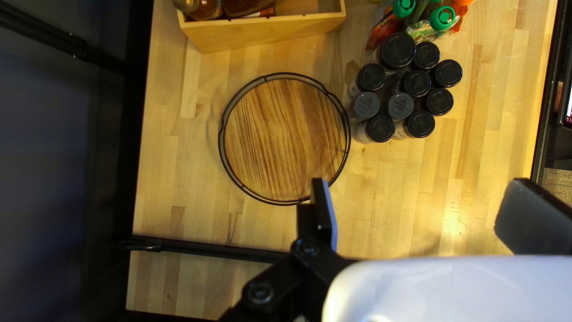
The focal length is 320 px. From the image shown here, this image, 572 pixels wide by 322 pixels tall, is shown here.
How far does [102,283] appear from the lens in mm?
760

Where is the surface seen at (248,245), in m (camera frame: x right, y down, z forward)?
(-0.071, 0.155, 0.623)

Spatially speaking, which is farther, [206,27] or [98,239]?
[98,239]

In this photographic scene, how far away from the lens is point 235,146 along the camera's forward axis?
0.589 meters

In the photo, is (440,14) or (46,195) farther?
(46,195)

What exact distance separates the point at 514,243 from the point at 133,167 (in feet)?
2.267

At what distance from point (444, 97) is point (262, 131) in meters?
0.313

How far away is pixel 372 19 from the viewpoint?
599 millimetres

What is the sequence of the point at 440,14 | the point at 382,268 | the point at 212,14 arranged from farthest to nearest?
1. the point at 212,14
2. the point at 440,14
3. the point at 382,268

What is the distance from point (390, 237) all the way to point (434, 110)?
0.849ft

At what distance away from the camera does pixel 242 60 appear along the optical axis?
0.605 metres

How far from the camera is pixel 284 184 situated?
591mm

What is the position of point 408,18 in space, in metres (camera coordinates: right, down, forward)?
(0.186, -0.224, 0.470)

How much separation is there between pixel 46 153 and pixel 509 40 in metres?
0.893

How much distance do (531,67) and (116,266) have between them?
3.403 ft

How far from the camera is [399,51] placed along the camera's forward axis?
0.477 meters

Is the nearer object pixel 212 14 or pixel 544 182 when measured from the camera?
pixel 212 14

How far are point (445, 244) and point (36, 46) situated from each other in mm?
833

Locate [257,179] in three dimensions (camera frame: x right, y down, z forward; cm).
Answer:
(-5.1, 2.3, 59.2)

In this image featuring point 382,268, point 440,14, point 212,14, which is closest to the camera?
point 382,268

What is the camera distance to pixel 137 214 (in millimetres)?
624

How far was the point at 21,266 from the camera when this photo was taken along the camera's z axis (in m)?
0.540

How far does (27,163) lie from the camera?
539mm
